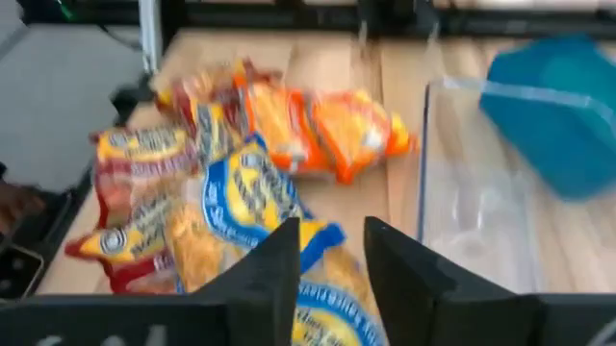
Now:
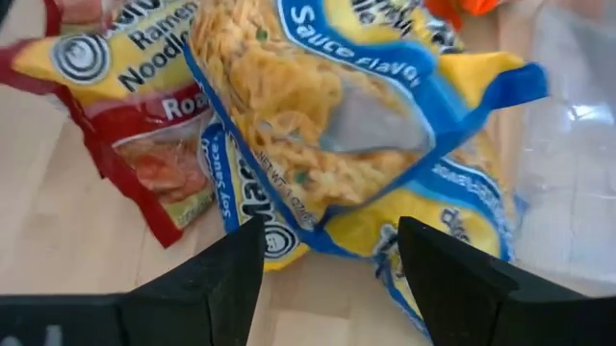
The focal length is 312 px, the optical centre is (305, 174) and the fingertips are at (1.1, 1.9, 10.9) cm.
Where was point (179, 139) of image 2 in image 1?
[162, 280]
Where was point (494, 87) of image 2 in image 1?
[317, 238]
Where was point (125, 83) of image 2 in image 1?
[133, 252]
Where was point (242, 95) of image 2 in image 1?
[181, 259]
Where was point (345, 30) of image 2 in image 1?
[237, 216]
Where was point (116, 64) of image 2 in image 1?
[129, 243]
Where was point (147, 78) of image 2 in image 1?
[144, 248]
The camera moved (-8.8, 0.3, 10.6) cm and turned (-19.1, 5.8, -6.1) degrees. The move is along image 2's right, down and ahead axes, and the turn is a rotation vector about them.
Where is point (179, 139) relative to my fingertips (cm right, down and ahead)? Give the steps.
Same point in image 1: (162, 280)
Lens distortion: small
Corrected for the turn = (162, 280) rotated by (19.1, -5.8, 6.1) degrees = (124, 158)
Disparity in x = 124 − 179 = -55 px
Pixels from centre = 124 − 305 = -181 px
Depth = (focal length × move right − pixels from centre × move ahead) ÷ disparity = (312 × (-8.8) − (-181) × 10.6) ÷ (-55) = (-2745.6 − (-1918.6)) ÷ (-55) = -827 ÷ (-55) = 15.0 cm
Right of the camera = (x − centre x) × depth ÷ focal length = (179 − 305) × 15.0 ÷ 312 = -6.1 cm
Down from the camera = (y − centre y) × depth ÷ focal length = (139 − 174) × 15.0 ÷ 312 = -1.7 cm
From the fingertips = (right, down, depth) − fingertips = (-6.1, -1.7, 15.0) − (1.1, 1.9, 10.9) = (-7.2, -3.6, 4.1) cm
Between the fingers? no
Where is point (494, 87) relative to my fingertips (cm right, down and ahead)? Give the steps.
Same point in image 1: (317, 238)
Lens distortion: small
Corrected for the turn = (317, 238) rotated by (19.1, -5.8, 6.1) degrees = (284, 132)
Disparity in x = 284 − 494 = -210 px
Pixels from centre = 284 − 305 = -21 px
Depth = (focal length × move right − pixels from centre × move ahead) ÷ disparity = (312 × (-8.8) − (-21) × 10.6) ÷ (-210) = (-2745.6 − (-222.6)) ÷ (-210) = -2523 ÷ (-210) = 12.0 cm
Right of the camera = (x − centre x) × depth ÷ focal length = (494 − 305) × 12.0 ÷ 312 = 7.3 cm
Down from the camera = (y − centre y) × depth ÷ focal length = (87 − 174) × 12.0 ÷ 312 = -3.3 cm
From the fingertips = (right, down, depth) − fingertips = (7.3, -3.3, 12.0) − (1.1, 1.9, 10.9) = (6.2, -5.2, 1.1) cm
Between the fingers? no
